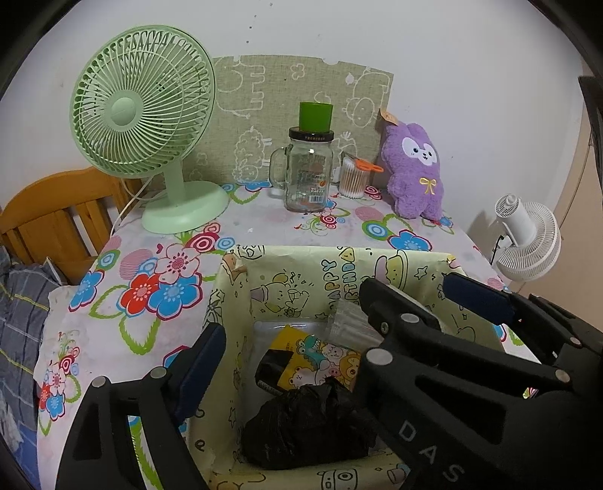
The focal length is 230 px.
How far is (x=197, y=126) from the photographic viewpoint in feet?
0.76

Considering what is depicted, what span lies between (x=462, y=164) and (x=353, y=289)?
594 mm

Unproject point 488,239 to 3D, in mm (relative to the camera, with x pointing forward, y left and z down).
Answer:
(721, -752, -99)

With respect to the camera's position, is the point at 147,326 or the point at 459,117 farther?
the point at 459,117

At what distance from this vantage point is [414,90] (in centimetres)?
36.7

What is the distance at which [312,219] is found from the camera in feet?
1.26

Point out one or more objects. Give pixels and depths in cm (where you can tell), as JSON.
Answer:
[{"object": "clear plastic pack", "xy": [347, 320]}, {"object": "yellow cartoon pack", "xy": [320, 362], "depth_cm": 14.5}, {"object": "crumpled black bag", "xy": [309, 426], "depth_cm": 9.8}]

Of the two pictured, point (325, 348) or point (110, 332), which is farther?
point (110, 332)

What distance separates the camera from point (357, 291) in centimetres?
19.4

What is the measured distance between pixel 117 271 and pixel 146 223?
0.366 ft

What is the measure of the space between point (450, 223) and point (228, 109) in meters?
0.52

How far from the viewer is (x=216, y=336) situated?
0.318 feet

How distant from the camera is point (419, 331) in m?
0.07

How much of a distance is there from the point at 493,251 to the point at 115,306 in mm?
905

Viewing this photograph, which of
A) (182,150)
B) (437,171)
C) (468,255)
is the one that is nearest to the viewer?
(182,150)

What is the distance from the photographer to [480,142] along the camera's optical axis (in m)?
0.45

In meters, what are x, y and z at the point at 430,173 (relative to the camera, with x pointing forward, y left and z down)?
(0.385, -0.250, -0.178)

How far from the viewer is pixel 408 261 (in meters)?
0.18
